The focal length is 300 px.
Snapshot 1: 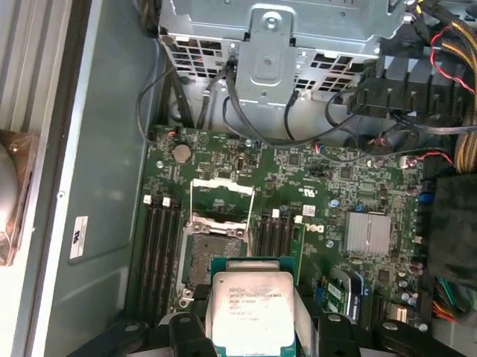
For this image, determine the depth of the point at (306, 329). Around 12.3 cm.
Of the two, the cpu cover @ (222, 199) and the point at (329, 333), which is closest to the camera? The point at (329, 333).
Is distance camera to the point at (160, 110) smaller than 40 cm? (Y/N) Y.
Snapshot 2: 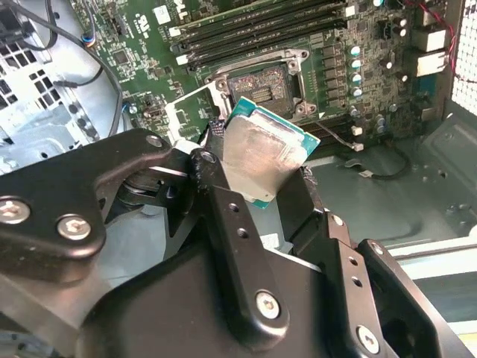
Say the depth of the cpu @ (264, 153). Around 14.4 cm.
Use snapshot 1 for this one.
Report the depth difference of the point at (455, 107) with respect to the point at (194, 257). Around -6.5 cm.
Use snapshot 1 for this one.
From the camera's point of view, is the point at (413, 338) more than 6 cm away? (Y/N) Y.
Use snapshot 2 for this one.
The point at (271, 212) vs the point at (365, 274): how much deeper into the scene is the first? Around 20.7 cm.
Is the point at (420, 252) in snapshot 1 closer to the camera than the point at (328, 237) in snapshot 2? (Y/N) N.
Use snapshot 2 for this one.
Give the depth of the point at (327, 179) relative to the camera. Around 31.9 cm.
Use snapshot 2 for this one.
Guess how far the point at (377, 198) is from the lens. Around 27.6 cm.
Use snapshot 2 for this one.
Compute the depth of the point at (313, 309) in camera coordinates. Around 7.6 cm.
